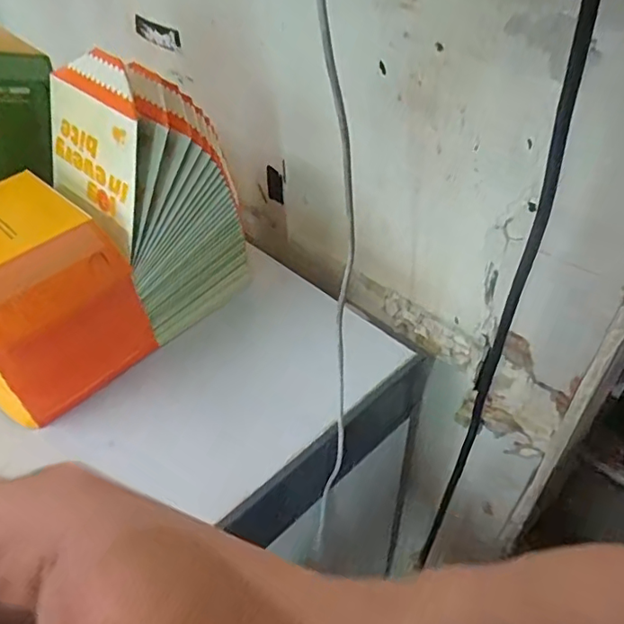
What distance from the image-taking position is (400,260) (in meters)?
0.477

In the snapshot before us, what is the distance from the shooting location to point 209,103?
1.865 feet

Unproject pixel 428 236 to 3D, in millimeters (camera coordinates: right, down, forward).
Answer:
(92, -60, 437)

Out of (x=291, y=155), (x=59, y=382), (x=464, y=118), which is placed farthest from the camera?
(x=291, y=155)

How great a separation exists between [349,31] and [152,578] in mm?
376

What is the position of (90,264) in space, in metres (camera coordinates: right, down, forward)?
(-0.151, -0.032, 0.377)

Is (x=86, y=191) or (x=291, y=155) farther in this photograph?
(x=291, y=155)

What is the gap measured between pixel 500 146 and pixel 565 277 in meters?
0.094

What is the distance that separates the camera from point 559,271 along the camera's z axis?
1.171 feet

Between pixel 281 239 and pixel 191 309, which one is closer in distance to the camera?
pixel 191 309

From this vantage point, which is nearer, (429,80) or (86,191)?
(429,80)

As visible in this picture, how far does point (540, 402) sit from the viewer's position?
0.443 metres

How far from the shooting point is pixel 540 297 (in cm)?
37.9

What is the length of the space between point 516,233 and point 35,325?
32.2cm

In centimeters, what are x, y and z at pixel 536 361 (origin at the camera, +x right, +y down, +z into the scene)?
(16.7, 3.7, 41.3)

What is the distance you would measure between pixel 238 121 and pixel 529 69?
0.316 metres

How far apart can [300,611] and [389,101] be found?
13.72 inches

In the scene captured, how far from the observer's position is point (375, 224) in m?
0.469

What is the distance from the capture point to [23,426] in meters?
0.417

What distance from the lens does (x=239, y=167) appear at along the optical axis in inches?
23.12

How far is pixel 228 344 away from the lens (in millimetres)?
474

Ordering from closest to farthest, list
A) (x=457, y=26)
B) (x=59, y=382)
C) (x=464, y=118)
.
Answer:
(x=457, y=26), (x=464, y=118), (x=59, y=382)
